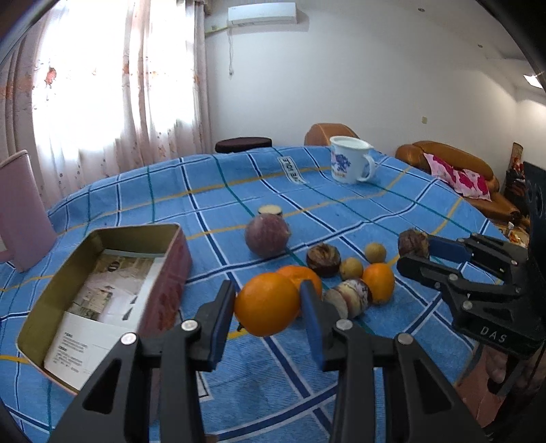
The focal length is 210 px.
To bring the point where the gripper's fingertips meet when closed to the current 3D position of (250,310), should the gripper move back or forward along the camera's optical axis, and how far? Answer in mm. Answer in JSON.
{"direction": "back", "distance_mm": 28}

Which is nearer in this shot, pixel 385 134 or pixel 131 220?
pixel 131 220

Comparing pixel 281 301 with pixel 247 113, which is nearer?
pixel 281 301

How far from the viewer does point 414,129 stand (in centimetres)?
200.3

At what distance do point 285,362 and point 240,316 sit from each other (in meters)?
0.063

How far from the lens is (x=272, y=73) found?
75.68 inches

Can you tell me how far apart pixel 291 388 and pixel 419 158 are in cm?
266.0

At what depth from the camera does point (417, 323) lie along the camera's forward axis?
0.147m

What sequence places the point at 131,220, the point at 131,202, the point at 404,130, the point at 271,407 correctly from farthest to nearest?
the point at 404,130, the point at 131,202, the point at 131,220, the point at 271,407

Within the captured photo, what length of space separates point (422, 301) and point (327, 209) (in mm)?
208

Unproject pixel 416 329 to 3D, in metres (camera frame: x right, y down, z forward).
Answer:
(0.139, 0.090, 0.142)

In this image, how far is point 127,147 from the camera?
1076 millimetres

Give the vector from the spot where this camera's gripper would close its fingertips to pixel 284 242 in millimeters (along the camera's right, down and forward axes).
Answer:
(19, -24, 95)

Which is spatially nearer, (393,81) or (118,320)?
(118,320)

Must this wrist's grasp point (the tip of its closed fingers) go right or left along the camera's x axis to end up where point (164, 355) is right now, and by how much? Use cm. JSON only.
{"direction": "left", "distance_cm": 3.5}

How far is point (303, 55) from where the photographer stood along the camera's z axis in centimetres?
175.0

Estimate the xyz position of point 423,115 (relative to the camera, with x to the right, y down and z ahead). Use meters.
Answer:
(2.110, -1.593, 1.866)

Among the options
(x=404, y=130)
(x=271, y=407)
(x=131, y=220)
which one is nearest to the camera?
(x=271, y=407)

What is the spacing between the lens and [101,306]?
16.3 centimetres

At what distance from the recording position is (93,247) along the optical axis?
0.210 meters

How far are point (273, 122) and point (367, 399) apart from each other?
102.87 inches

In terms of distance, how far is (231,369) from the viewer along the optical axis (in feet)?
0.418

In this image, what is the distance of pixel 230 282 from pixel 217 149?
6.975ft

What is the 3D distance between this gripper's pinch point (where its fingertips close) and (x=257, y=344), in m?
0.055

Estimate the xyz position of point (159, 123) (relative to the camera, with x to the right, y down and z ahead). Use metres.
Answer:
(-0.888, -0.907, 1.378)

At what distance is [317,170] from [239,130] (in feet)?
7.224

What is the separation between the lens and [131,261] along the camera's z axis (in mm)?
226
